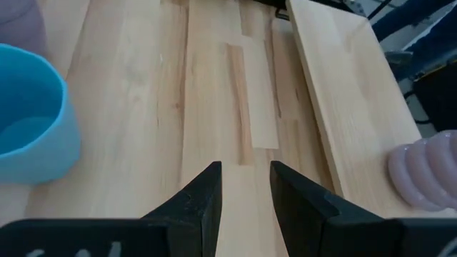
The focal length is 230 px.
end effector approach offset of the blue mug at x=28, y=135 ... 11.4 centimetres
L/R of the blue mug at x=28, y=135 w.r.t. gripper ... Left
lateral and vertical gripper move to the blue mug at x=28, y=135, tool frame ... Left by 20.8 centimetres; down by 3.0 centimetres
